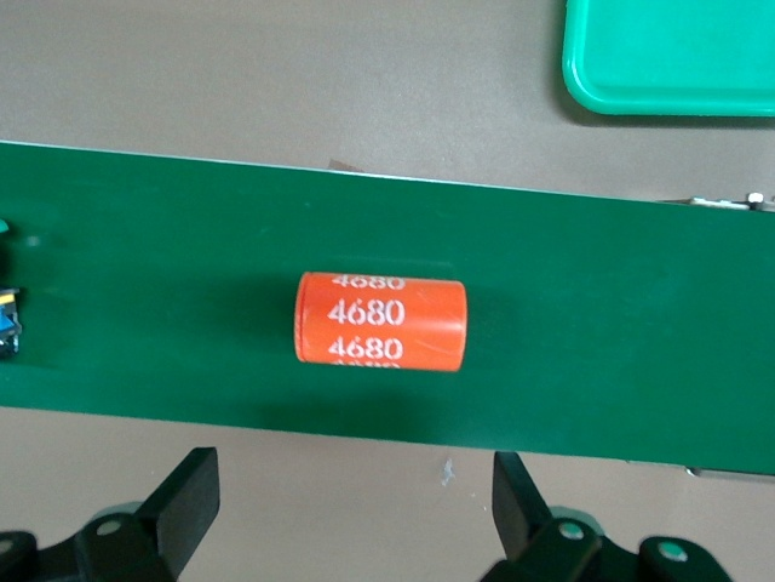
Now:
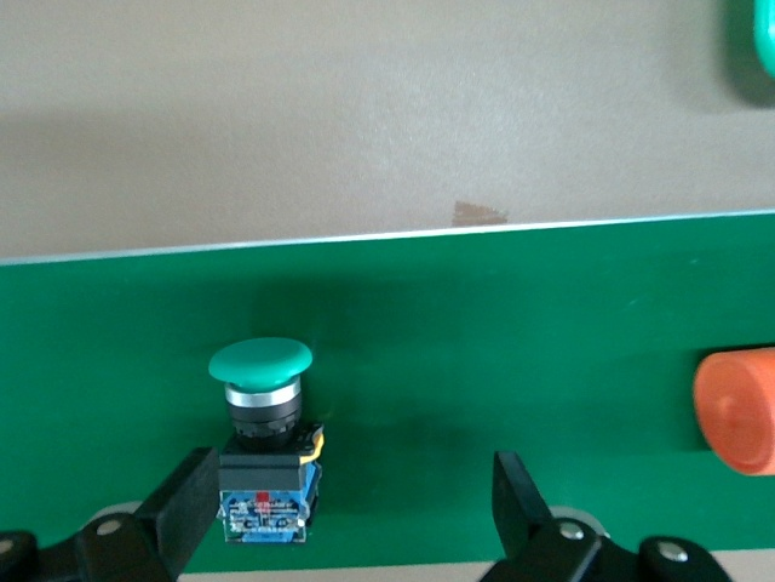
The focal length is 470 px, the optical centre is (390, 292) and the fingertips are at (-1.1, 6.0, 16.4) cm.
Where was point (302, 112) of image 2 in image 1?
[214, 65]
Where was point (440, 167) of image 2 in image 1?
[320, 129]
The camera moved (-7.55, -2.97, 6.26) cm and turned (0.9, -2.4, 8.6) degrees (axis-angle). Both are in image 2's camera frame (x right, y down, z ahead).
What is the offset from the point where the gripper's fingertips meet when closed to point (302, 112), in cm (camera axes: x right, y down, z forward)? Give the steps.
In image 1: (214, 65)
Lens distortion: small
Without the rotation = (214, 65) rotated by (-0.9, 2.4, -8.6) degrees = (207, 104)
Shift in x = 207 − 302 = -95 px
Pixels from centre = 207 − 390 = -183 px
Depth = (focal length × move right − pixels from centre × move ahead) / shift = (470 × (-7.55) − (-183) × 6.26) / (-95) = (-3548.5 − (-1145.58)) / (-95) = -2402.92 / (-95) = 25.3 cm
Right of the camera = (x − centre x) × depth / focal length = (302 − 390) × 25.3 / 470 = -4.7 cm
Down from the camera = (y − centre y) × depth / focal length = (112 − 292) × 25.3 / 470 = -9.7 cm
From the fingertips = (right, down, depth) − fingertips = (-4.7, -9.7, 25.3) − (-1.1, 6.0, 16.4) = (-3.6, -15.7, 8.9) cm
Between the fingers? no
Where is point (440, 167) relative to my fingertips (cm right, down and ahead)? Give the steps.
In image 1: (320, 129)
Lens distortion: small
Without the rotation = (320, 129) rotated by (-0.9, 2.4, -8.6) degrees = (318, 149)
Shift in x = 318 − 440 = -122 px
Pixels from centre = 318 − 390 = -72 px
Depth = (focal length × move right − pixels from centre × move ahead) / shift = (470 × (-7.55) − (-72) × 6.26) / (-122) = (-3548.5 − (-450.72)) / (-122) = -3097.78 / (-122) = 25.4 cm
Right of the camera = (x − centre x) × depth / focal length = (440 − 390) × 25.4 / 470 = 2.7 cm
Down from the camera = (y − centre y) × depth / focal length = (167 − 292) × 25.4 / 470 = -6.8 cm
From the fingertips = (right, down, depth) − fingertips = (2.7, -6.8, 25.4) − (-1.1, 6.0, 16.4) = (3.8, -12.8, 9.0) cm
Between the fingers? no
